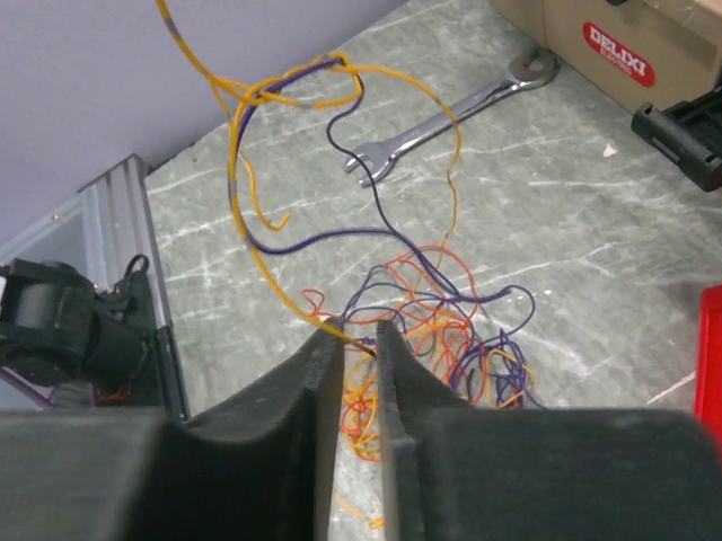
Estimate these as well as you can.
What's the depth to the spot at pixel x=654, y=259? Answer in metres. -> About 0.35 metres
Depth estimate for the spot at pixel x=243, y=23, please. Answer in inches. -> About 23 inches
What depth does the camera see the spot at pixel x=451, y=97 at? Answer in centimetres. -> About 49 centimetres
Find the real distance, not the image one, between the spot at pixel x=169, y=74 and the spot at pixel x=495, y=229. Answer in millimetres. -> About 437 millimetres
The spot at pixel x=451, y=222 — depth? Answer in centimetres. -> About 43 centimetres
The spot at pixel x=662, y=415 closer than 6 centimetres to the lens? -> Yes
